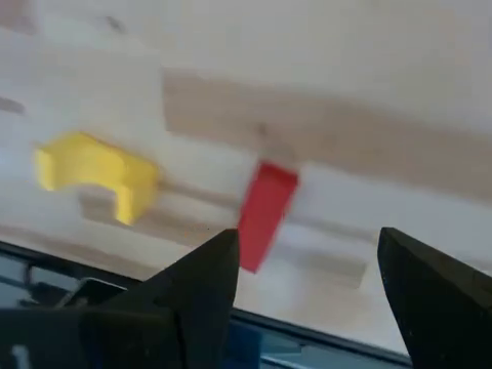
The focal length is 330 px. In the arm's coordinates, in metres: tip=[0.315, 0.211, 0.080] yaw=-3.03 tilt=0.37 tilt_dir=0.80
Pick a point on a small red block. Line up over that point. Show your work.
Small red block: at (273, 185)
Spot straight below the gripper: (343, 139)
Offset right in the image ≈ -0.034 m
Offset up in the image ≈ -0.026 m
Image right, in the arm's axes = (cos(yaw), sin(yaw)) = (cos(-3.03), sin(-3.03)) = (-0.994, -0.111)
Image up, in the arm's axes = (-sin(yaw), cos(yaw)) = (0.111, -0.994)
Move = offset right * image right + offset up * image up = -0.034 * (-0.994, -0.111) + (-0.026) * (0.111, -0.994) = (0.031, 0.030) m
Target = tip + move = (0.315, 0.211) + (0.031, 0.030) = (0.346, 0.241) m
Distance to move = sqrt(0.031^2 + 0.030^2) = 0.043 m
Lined up to begin with (within 0.02 m)? 0.043 >= 0.02, so no
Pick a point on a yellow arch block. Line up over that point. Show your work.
Yellow arch block: at (77, 160)
Spot straight below the gripper: (343, 139)
Offset right in the image ≈ -0.157 m
Offset up in the image ≈ -0.024 m
Image right, in the arm's axes = (cos(yaw), sin(yaw)) = (cos(-3.03), sin(-3.03)) = (-0.994, -0.111)
Image up, in the arm's axes = (-sin(yaw), cos(yaw)) = (0.111, -0.994)
Move = offset right * image right + offset up * image up = -0.157 * (-0.994, -0.111) + (-0.024) * (0.111, -0.994) = (0.153, 0.041) m
Target = tip + move = (0.315, 0.211) + (0.153, 0.041) = (0.468, 0.252) m
Distance to move = sqrt(0.153^2 + 0.041^2) = 0.158 m
Lined up to begin with (within 0.02 m)? 0.158 >= 0.02, so no
